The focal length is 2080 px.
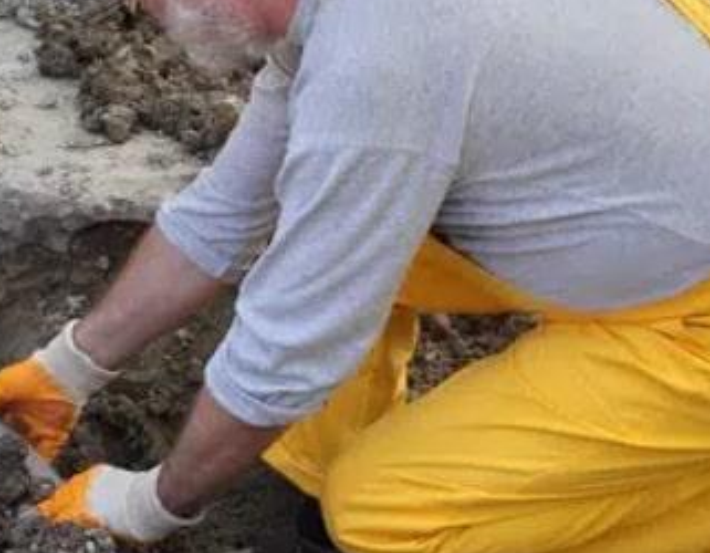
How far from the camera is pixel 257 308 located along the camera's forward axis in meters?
3.03

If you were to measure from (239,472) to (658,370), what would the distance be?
677 millimetres

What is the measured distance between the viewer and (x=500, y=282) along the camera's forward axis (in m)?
3.41

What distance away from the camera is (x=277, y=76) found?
10.9ft

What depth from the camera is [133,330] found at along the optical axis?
11.9 ft

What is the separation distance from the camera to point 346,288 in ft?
9.82

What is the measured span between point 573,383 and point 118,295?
32.5 inches

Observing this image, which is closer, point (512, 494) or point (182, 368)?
point (512, 494)

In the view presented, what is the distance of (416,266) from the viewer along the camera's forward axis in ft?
11.9

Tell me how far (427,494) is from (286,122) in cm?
65

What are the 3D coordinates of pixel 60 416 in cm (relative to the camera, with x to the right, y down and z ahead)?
(-52, 25, 370)

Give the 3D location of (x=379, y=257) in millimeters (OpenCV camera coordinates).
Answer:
(34, -27, 2974)

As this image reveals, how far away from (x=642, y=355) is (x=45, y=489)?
3.33 feet

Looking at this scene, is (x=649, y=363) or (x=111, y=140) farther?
(x=111, y=140)

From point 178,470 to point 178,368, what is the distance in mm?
859

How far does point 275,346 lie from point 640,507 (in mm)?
805

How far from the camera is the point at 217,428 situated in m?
3.16

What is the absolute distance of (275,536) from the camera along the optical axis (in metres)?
3.88

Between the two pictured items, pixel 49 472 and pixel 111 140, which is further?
pixel 111 140

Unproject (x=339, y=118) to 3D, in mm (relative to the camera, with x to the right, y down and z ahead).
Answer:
(-22, -219, 2883)

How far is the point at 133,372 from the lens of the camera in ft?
13.2
